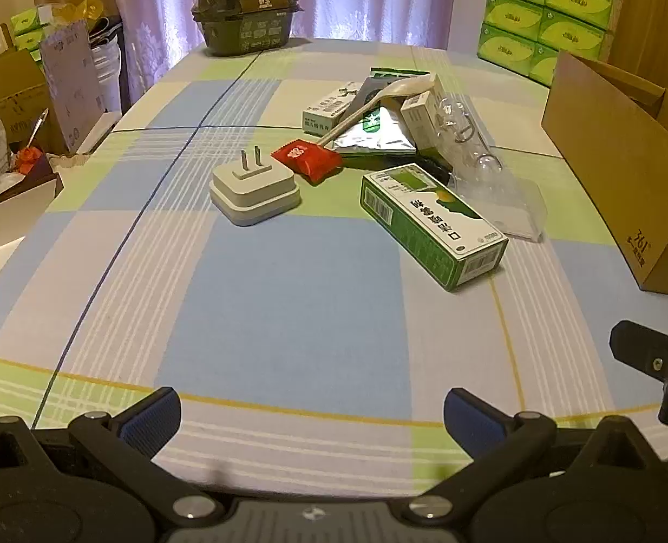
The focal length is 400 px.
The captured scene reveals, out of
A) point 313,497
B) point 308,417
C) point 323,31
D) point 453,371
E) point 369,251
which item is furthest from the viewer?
point 323,31

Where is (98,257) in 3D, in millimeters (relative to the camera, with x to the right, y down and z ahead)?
(-188, -13, 285)

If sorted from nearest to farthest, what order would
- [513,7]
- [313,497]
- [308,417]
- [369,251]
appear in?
[313,497]
[308,417]
[369,251]
[513,7]

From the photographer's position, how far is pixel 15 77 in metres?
0.781

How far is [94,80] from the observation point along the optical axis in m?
1.162

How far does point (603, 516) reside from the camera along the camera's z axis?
0.047 metres

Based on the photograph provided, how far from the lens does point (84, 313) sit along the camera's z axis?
9.59 inches

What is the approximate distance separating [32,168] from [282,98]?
747 millimetres

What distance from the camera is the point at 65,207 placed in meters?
0.335

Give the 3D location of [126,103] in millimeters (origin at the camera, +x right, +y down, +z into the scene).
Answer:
(-931, -783, 1560)

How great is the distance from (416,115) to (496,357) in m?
0.238

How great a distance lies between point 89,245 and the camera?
0.967ft

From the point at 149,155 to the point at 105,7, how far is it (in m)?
1.522

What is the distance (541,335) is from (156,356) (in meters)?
0.254

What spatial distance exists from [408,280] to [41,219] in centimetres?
34.7

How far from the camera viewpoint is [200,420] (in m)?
0.199

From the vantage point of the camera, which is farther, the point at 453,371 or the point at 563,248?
the point at 563,248

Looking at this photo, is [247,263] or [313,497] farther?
[247,263]

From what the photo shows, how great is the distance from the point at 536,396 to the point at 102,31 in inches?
65.50

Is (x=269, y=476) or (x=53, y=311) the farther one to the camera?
(x=53, y=311)

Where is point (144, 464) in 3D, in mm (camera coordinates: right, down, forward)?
(-37, 38, 67)

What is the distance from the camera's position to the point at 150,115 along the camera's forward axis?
1.568 ft

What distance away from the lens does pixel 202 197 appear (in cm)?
34.6
